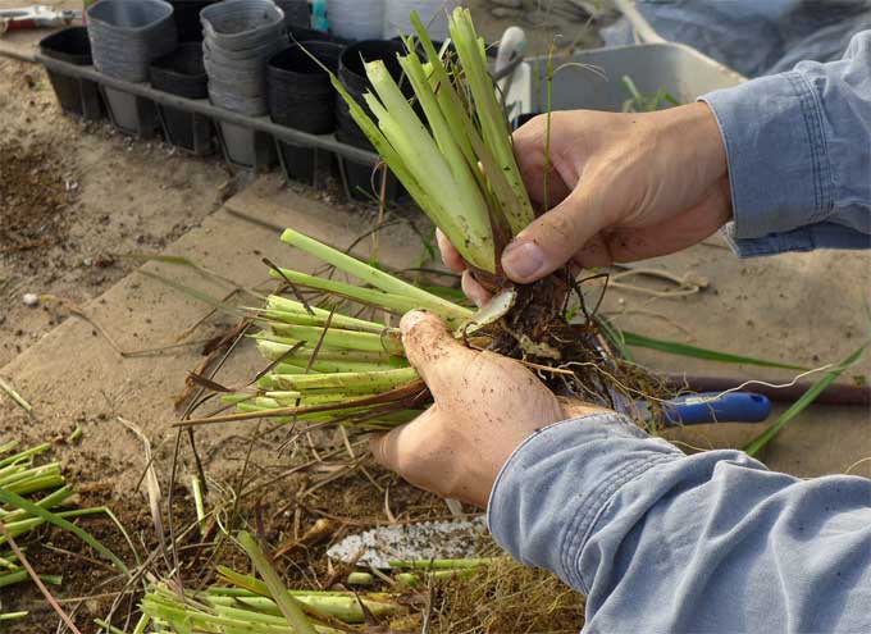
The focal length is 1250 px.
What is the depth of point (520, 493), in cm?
84.6
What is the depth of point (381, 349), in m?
1.031
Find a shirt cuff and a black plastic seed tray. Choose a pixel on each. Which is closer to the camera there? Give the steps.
Shirt cuff: at (566, 487), depth ≈ 83.2 cm
Black plastic seed tray: at (232, 121), depth ≈ 147.5 cm
Compare the depths: 83.2 < 147.5
Answer: shirt cuff
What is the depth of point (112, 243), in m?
1.376
